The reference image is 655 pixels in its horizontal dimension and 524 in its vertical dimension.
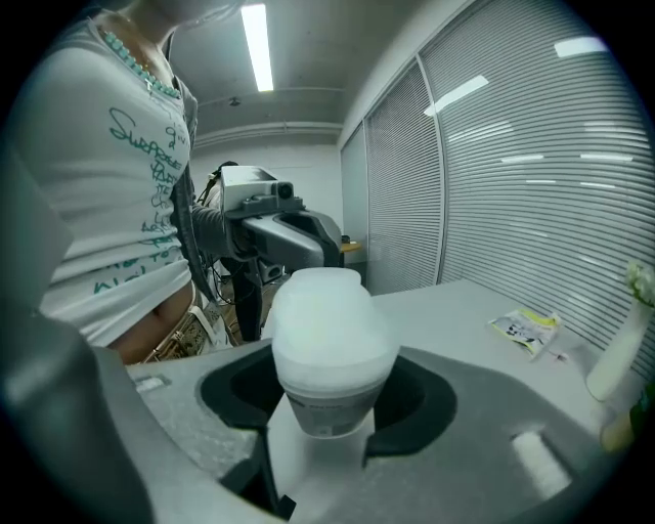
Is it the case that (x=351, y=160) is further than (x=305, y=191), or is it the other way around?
(x=305, y=191)

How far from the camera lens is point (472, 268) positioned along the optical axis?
0.698 metres

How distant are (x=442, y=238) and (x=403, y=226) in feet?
1.494

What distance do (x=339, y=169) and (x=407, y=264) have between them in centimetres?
251.3

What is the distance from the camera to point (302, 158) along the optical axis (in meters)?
2.772

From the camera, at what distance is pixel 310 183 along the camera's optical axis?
2.886 meters

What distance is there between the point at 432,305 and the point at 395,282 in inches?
40.84

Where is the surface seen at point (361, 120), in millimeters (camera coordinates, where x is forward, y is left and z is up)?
(1637, -456, 1932)

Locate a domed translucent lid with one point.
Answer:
[325,307]

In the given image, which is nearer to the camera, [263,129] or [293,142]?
[263,129]

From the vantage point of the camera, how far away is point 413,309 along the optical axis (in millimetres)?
515

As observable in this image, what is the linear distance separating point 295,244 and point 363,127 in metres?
2.384

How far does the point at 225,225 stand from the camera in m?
0.146

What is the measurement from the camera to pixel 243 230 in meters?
0.152

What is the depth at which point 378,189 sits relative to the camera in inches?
64.24

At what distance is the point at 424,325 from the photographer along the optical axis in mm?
418

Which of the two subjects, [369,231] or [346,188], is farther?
[346,188]

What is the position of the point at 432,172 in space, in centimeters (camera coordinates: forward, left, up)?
(87.4, -73.2, 63.0)
